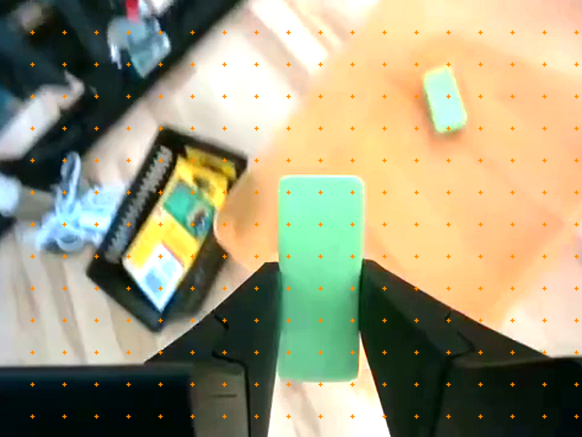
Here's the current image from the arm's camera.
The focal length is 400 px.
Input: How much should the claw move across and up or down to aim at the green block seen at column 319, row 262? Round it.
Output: Jog 0 cm left and 1 cm up.
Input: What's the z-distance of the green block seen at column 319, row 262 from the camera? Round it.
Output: Around 10 cm.
